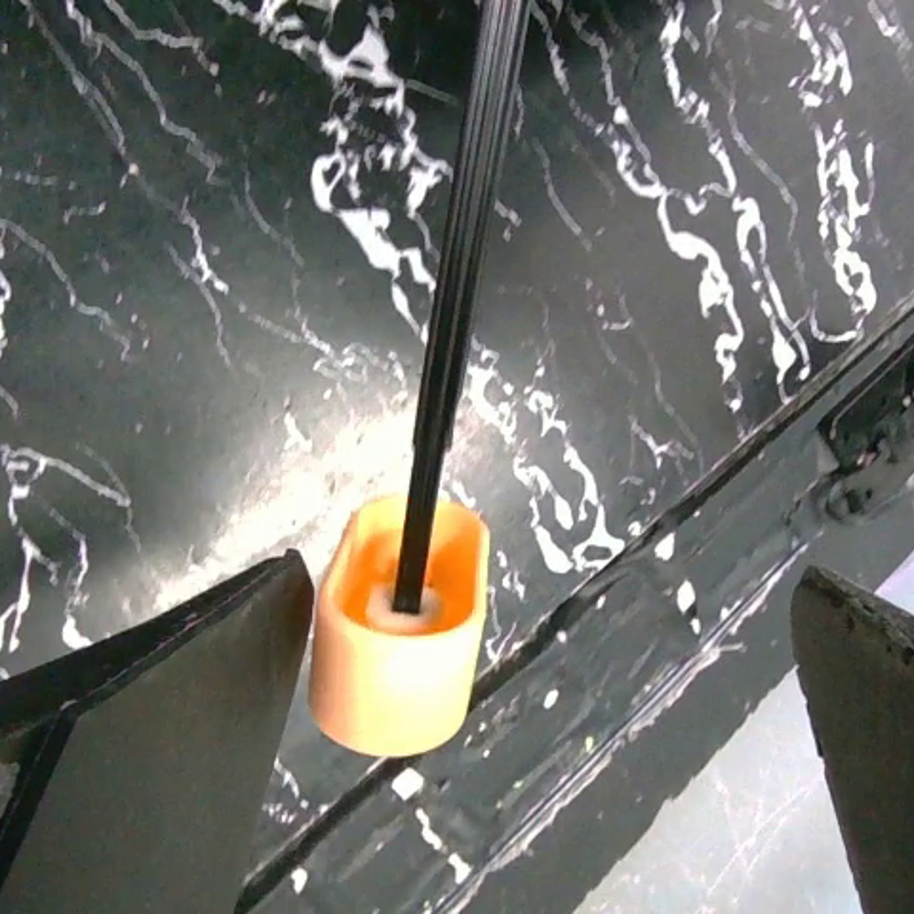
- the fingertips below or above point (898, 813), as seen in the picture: above
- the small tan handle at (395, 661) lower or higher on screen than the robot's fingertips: lower
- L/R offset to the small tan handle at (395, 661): left by 2.1 centimetres
